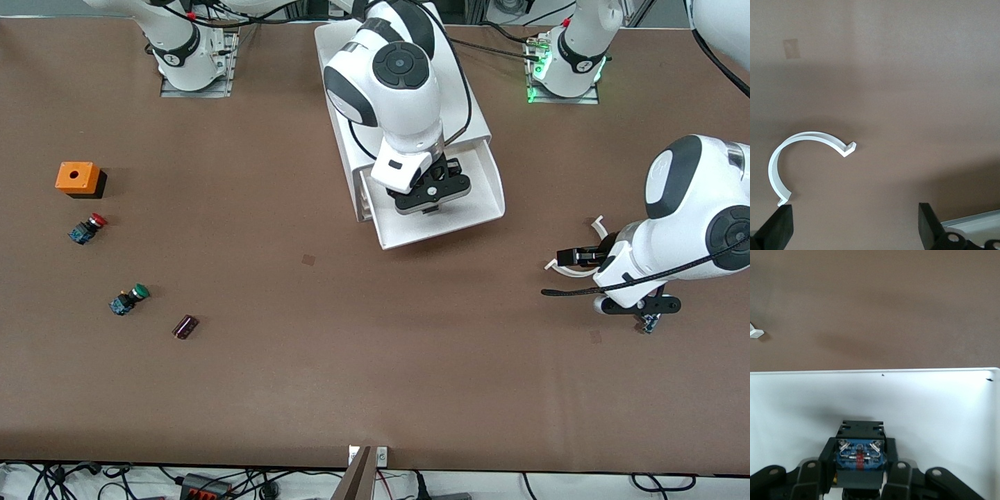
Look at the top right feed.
Relative to the jaws, the side-to-side position of the white curved clip at (784,149) is 15 centimeters left.
Along the gripper's pointing direction, the white curved clip at (784,149) lies ahead of the fingertips by 23 centimeters.
